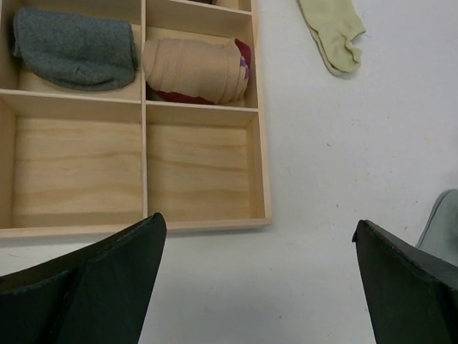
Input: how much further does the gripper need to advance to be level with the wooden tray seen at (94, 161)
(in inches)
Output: 5.3
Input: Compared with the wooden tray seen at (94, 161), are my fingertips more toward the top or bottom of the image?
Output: bottom
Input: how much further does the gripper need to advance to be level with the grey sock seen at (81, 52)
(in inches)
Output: 7.8
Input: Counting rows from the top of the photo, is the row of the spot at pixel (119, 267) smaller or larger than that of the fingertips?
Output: larger
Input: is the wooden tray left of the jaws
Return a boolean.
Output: true
